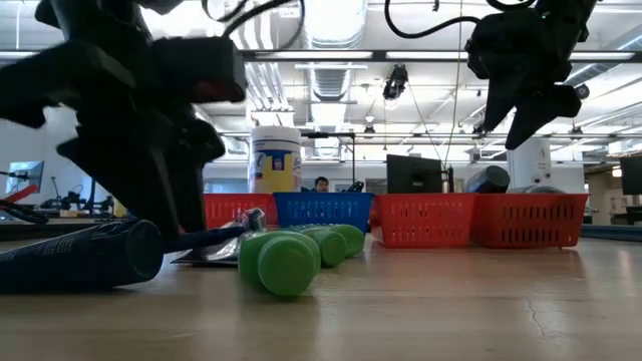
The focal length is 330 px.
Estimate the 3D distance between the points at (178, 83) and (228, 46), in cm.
4.5
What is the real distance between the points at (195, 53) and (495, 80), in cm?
30.5
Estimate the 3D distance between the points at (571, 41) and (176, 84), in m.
0.395
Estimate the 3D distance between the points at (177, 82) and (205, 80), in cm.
2.0
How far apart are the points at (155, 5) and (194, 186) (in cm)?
13.1
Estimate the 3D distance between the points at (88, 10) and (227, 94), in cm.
10.2
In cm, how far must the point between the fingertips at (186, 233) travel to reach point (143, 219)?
3.3
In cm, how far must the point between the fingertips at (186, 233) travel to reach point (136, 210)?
3.8
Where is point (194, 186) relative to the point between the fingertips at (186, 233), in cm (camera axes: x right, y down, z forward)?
-0.6, -3.2, 3.0
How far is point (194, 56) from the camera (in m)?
0.218
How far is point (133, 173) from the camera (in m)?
0.195
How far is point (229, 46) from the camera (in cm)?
22.3
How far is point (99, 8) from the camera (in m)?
0.222
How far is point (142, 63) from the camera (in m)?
0.212
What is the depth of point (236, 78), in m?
0.228
